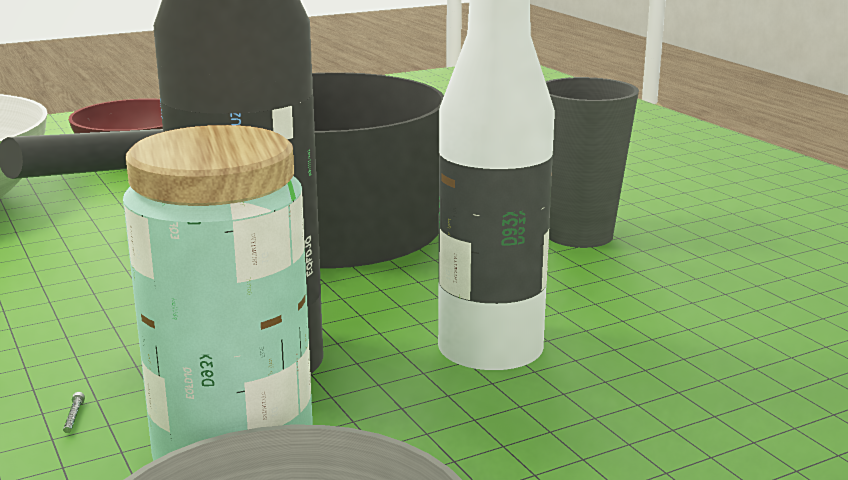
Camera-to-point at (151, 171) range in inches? 16.3 inches
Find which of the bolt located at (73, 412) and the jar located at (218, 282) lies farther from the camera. the bolt
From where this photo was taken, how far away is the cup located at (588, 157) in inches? 27.8 inches
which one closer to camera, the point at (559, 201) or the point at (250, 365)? the point at (250, 365)
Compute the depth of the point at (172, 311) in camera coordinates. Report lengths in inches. 17.0 inches
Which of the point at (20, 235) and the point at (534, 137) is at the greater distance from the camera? the point at (20, 235)
